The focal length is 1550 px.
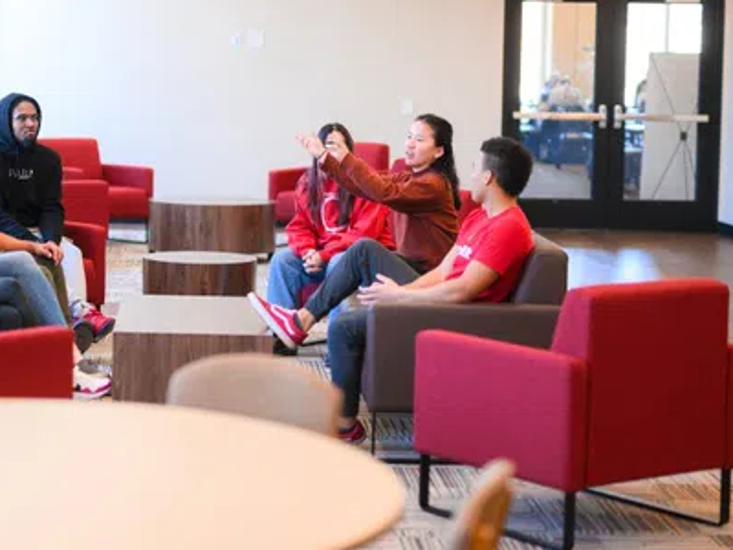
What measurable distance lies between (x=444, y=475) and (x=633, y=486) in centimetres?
72

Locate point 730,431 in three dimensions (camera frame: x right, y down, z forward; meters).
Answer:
(1.25, 0.54, 5.50)

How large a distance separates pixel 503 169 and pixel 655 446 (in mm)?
1309

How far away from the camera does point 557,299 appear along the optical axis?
20.3ft

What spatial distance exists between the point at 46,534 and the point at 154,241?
9.72 meters

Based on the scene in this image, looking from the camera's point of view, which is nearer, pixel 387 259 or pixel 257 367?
pixel 257 367

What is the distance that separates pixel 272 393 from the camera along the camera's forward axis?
12.0 feet

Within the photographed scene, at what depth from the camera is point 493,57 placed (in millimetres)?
15669

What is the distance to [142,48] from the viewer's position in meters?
15.2

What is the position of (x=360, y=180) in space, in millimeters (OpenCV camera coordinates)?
(-31, -456, 7501)

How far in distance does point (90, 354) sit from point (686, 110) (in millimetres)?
9547

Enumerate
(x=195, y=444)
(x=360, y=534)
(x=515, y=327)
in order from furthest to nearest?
(x=515, y=327)
(x=195, y=444)
(x=360, y=534)

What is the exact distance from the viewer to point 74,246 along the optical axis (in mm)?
8864

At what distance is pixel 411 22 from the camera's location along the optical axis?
51.0 feet

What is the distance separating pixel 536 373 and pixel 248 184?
34.8ft

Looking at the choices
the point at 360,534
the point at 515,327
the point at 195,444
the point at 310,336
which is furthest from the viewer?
the point at 310,336

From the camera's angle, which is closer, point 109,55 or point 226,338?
point 226,338

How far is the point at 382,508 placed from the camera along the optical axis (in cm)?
281

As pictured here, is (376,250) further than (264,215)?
No

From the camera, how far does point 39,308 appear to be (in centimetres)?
696

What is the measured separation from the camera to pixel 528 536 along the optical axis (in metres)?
5.32

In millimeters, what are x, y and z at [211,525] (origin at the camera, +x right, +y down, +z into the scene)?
(-264, 425, 2643)

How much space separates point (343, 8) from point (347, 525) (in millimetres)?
13127
